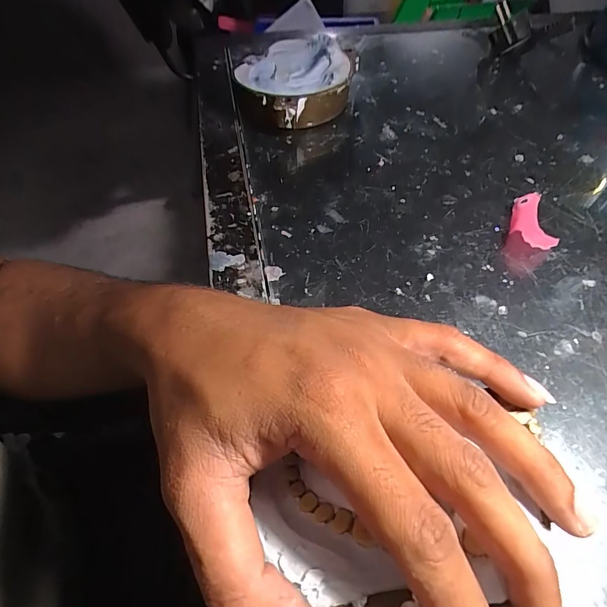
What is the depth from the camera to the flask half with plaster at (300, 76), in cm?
33.4
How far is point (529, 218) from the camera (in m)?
0.244
